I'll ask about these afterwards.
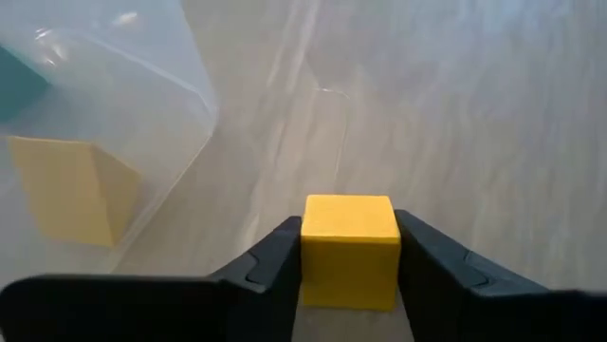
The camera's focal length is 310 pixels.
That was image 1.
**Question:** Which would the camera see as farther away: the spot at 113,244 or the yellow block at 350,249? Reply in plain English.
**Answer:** The spot at 113,244.

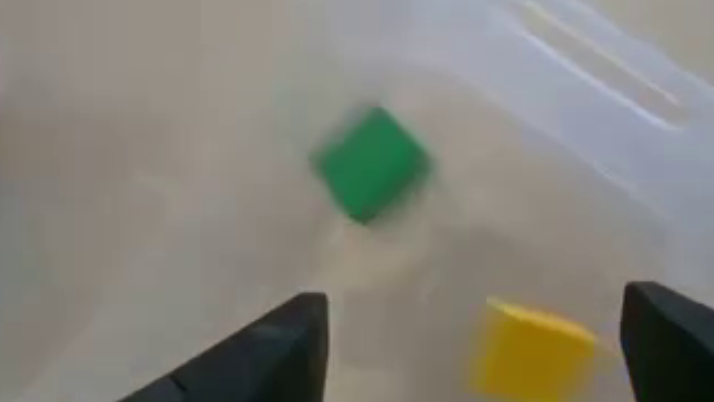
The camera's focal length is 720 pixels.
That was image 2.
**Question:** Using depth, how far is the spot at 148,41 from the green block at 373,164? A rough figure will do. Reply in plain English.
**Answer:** 10 cm or so.

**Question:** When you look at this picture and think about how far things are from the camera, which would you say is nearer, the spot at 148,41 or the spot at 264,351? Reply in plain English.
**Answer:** That would be the spot at 264,351.

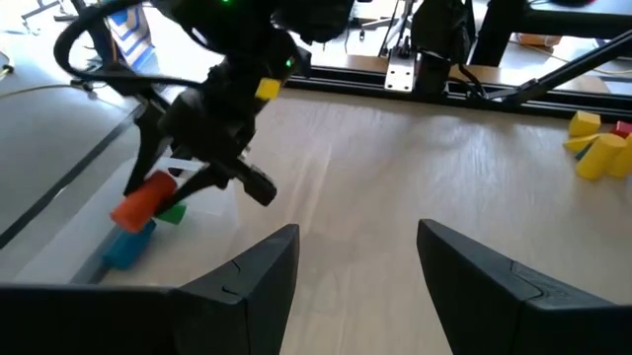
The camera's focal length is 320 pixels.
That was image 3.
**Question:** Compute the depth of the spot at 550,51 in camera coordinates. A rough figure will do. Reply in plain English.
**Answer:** Roughly 253 cm from the viewpoint.

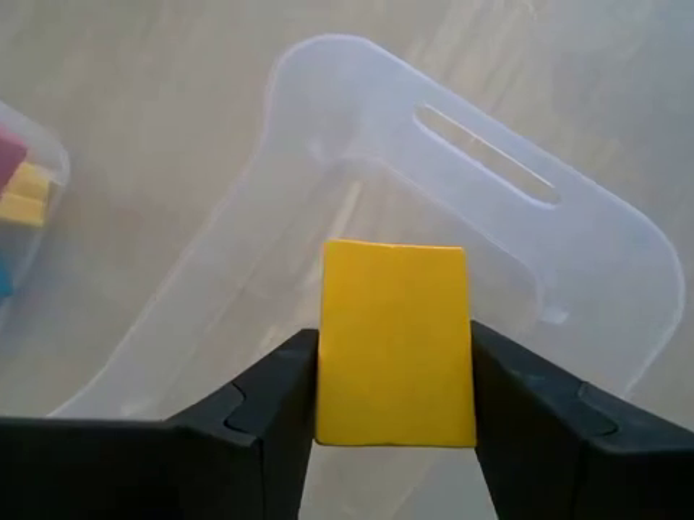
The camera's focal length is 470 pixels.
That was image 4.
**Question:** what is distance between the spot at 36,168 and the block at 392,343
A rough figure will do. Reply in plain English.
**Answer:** That's roughly 22 cm.

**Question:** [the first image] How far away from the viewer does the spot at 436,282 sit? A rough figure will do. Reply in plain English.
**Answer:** 7 cm.

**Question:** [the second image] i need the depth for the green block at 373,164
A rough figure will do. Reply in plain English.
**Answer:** Its depth is about 22 cm.

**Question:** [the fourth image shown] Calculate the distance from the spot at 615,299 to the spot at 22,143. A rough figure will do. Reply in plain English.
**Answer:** The distance is about 27 cm.

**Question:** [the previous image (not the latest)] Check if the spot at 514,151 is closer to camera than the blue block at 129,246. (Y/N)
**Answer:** N

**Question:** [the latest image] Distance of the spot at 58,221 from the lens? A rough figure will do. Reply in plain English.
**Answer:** Estimated at 23 cm.

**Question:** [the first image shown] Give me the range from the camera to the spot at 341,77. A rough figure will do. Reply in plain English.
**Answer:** The camera is 14 cm from the spot at 341,77.

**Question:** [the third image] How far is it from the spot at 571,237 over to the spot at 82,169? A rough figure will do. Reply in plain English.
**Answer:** That's roughly 211 cm.

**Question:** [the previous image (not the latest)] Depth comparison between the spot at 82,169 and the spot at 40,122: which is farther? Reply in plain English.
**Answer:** That's the spot at 40,122.

